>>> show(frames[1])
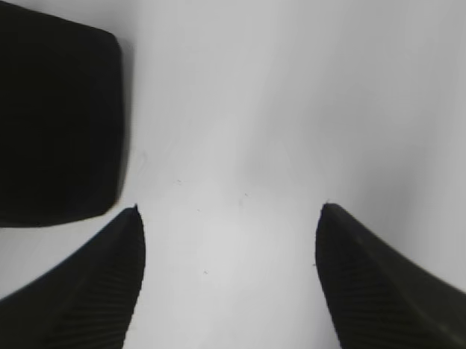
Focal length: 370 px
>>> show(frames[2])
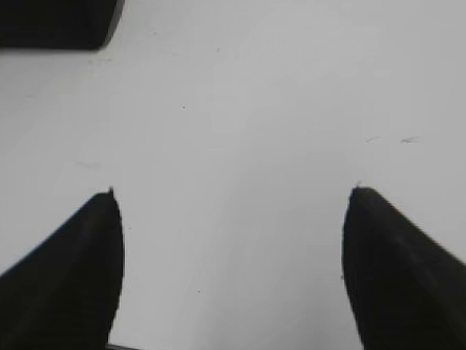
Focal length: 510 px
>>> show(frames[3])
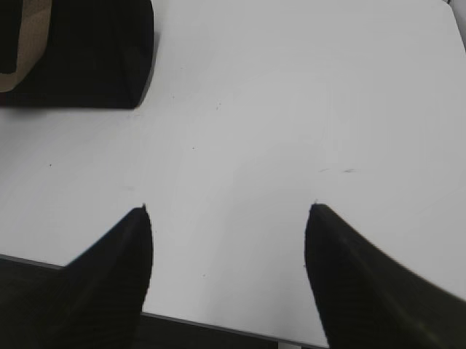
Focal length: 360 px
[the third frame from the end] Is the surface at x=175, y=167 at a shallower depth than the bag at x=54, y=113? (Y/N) N
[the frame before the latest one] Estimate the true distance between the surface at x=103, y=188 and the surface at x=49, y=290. 298 mm
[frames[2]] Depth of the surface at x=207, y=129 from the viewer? 395 mm
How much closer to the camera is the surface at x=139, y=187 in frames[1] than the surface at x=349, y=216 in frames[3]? 48 mm
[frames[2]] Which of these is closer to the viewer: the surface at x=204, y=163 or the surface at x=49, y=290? the surface at x=49, y=290
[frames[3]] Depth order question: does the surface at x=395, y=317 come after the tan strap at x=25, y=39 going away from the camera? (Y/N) N
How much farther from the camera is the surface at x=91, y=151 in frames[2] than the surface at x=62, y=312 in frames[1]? 319 mm
